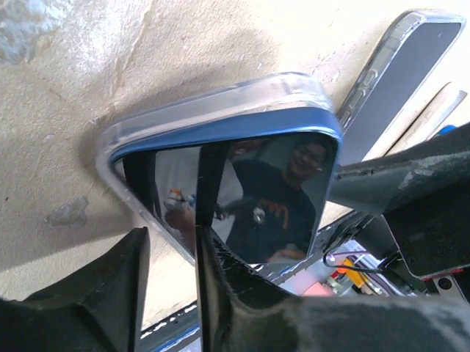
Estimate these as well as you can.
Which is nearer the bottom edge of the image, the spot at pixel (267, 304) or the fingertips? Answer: The spot at pixel (267, 304) is closer to the bottom edge than the fingertips.
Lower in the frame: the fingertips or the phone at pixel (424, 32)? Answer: The fingertips are lower in the frame.
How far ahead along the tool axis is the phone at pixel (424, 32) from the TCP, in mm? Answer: 94 millimetres ahead.
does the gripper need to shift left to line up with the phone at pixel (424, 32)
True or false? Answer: False
